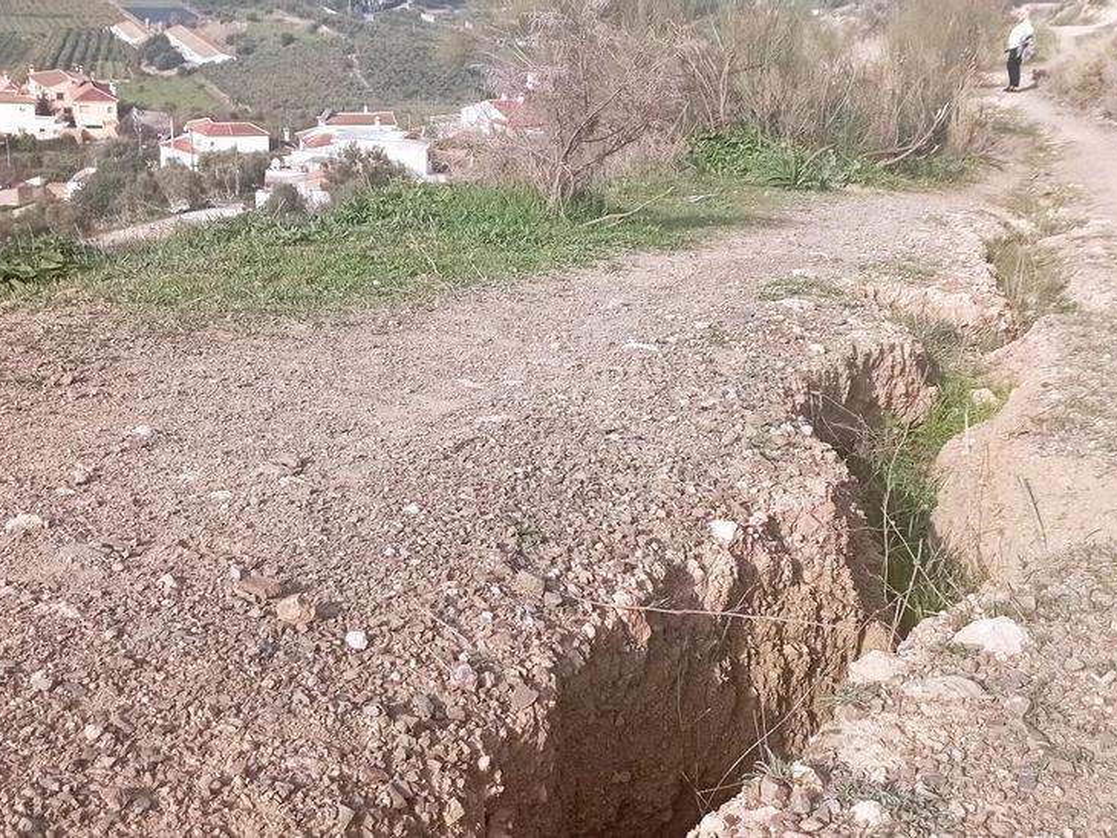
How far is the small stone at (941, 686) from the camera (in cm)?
277.5
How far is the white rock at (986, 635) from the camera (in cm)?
298.8
